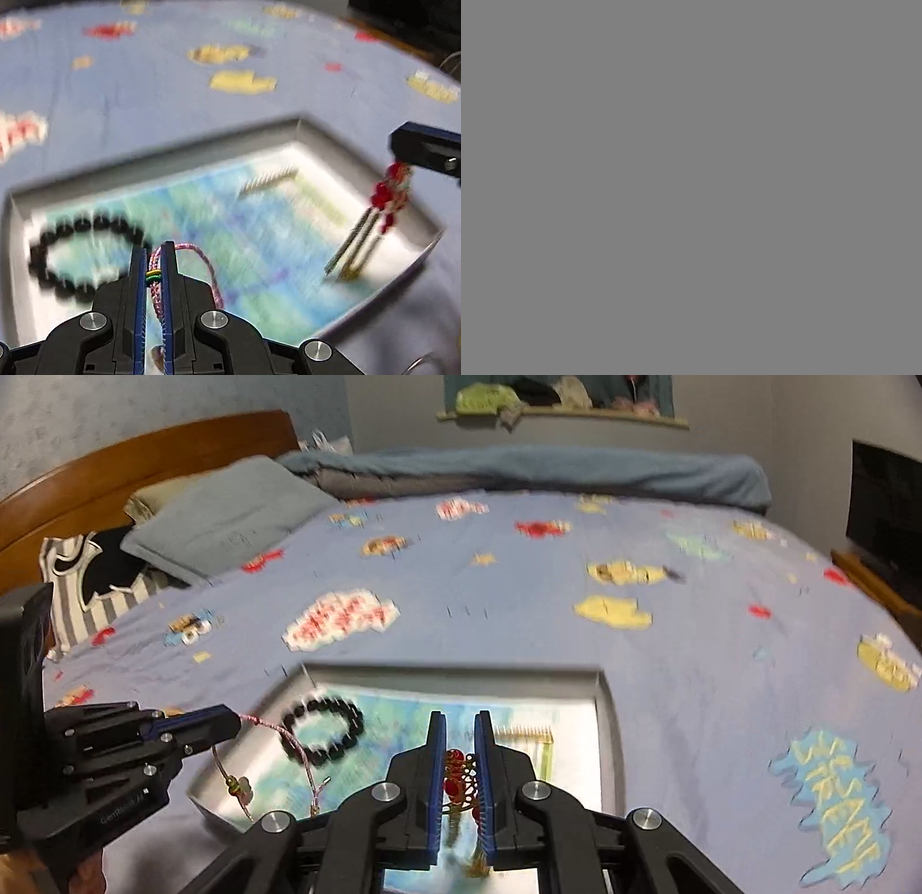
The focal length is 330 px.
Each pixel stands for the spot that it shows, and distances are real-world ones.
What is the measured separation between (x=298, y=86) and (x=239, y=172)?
0.824 feet

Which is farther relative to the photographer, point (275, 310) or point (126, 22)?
point (126, 22)

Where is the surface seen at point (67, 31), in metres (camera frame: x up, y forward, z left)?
(0.369, 0.653, 0.367)

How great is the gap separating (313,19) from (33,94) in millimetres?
862

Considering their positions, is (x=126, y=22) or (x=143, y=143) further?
(x=126, y=22)

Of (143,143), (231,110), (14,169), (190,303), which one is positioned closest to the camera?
(190,303)

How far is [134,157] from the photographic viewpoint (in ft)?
0.870

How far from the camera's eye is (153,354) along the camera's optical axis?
176mm

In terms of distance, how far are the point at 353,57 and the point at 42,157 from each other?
2.139 feet

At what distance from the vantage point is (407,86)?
22.90 inches

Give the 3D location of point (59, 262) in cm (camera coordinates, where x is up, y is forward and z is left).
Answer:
(-5.5, 21.1, 11.9)

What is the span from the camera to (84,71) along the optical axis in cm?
47.0

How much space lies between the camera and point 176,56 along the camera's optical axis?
0.550 m

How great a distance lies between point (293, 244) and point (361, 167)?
0.103 meters

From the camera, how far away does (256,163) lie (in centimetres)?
32.4

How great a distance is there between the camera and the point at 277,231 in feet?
0.861

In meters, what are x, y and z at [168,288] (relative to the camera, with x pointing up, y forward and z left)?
(-0.029, 0.091, 0.017)

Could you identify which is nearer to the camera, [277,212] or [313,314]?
[313,314]

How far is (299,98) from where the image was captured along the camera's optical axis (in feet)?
1.512

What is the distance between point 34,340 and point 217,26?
756 millimetres

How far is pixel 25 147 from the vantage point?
0.997 ft

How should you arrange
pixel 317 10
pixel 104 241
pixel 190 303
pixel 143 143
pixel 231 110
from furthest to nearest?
pixel 317 10
pixel 231 110
pixel 143 143
pixel 104 241
pixel 190 303

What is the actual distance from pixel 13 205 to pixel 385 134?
432 mm
